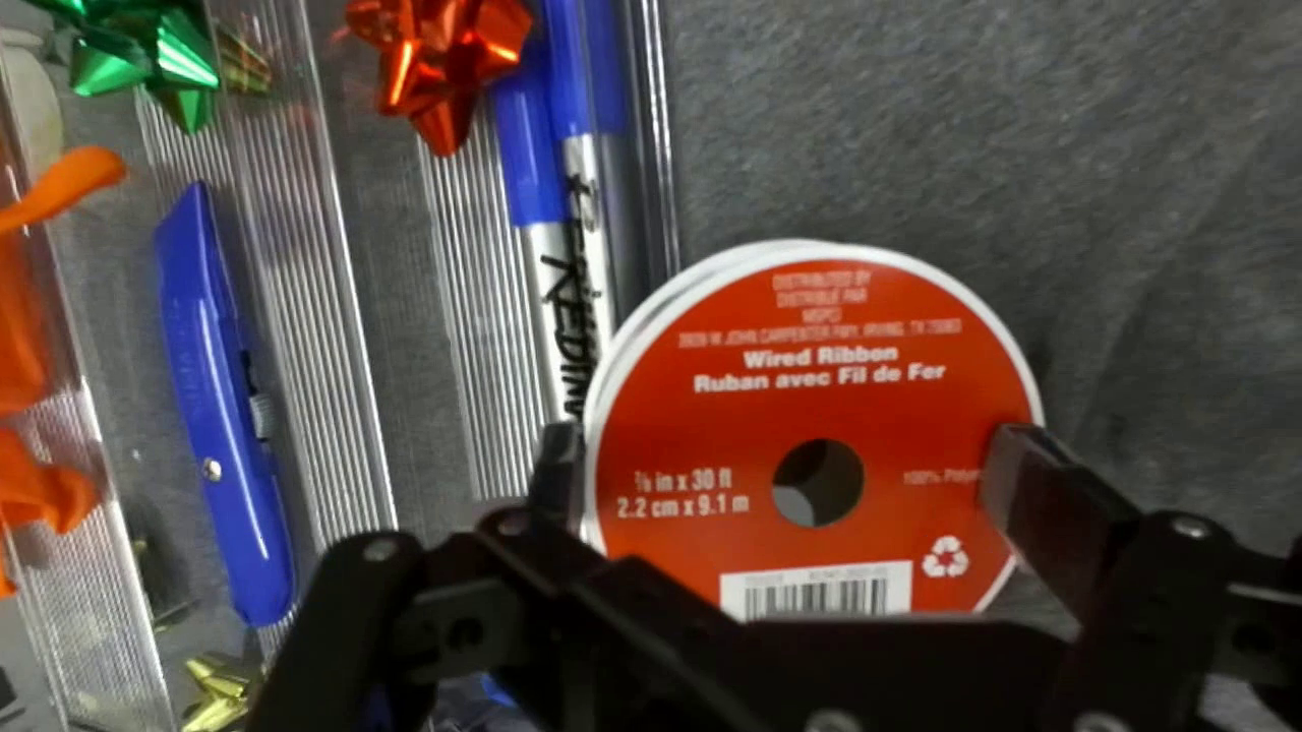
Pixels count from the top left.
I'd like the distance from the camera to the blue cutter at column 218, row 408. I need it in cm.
It's 22.2 centimetres away.
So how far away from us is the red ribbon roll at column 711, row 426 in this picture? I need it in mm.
That's 154 millimetres.
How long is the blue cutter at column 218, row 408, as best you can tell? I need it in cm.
My estimate is 13.3 centimetres.
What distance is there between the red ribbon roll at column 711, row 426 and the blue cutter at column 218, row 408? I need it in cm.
Somewhere around 15.7 centimetres.
